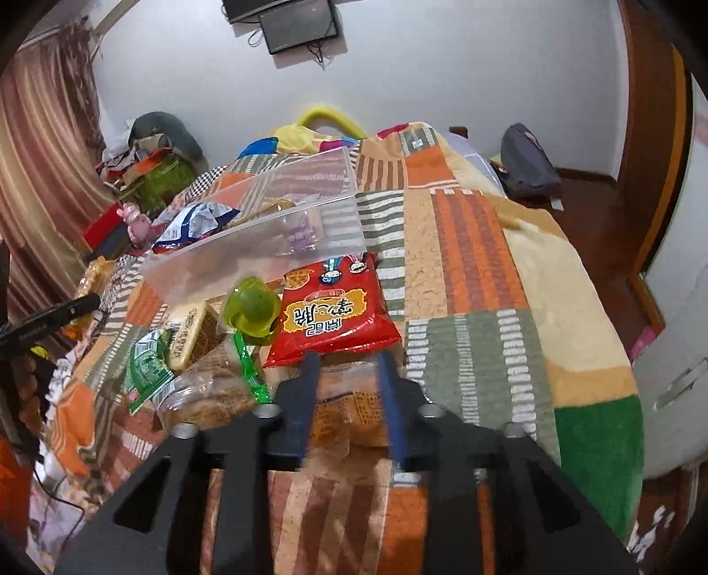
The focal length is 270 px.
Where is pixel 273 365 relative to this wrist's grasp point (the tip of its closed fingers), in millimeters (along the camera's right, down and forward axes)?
(-51, 12, 49)

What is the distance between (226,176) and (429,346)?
30.64 inches

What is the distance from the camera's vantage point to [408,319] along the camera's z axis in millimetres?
206

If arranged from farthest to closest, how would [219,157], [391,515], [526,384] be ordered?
1. [219,157]
2. [526,384]
3. [391,515]

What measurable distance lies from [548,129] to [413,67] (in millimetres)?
925

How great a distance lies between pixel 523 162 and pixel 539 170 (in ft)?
0.332

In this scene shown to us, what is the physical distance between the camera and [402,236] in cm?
27.0

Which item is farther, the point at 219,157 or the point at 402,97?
the point at 219,157

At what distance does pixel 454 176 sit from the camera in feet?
1.579

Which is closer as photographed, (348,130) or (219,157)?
(348,130)

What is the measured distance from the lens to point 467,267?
0.220 m

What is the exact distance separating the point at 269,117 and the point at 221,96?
0.371 metres

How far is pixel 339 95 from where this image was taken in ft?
4.118

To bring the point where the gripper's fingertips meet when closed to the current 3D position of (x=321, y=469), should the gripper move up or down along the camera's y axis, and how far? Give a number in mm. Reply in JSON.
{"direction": "down", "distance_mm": 67}

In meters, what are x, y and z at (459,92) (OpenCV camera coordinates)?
(0.632, -1.128, 1.125)

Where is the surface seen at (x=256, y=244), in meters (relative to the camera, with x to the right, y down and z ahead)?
(-0.083, -0.046, 0.243)

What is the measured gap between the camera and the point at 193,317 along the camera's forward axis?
0.216m

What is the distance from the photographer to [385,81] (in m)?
1.157

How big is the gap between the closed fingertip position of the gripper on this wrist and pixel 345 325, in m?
0.056

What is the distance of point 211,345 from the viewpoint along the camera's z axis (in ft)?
0.720

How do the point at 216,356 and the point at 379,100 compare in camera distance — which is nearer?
the point at 216,356

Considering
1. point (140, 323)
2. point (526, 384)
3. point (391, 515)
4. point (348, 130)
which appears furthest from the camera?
point (348, 130)

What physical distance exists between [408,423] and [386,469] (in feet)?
0.263

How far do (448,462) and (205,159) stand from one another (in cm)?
209.9

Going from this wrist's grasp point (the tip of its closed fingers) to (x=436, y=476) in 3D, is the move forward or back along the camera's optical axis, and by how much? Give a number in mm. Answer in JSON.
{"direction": "back", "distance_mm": 77}

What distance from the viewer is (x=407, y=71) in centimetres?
109.0

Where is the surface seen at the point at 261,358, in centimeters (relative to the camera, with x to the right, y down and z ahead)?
(-6.8, 5.3, 21.1)
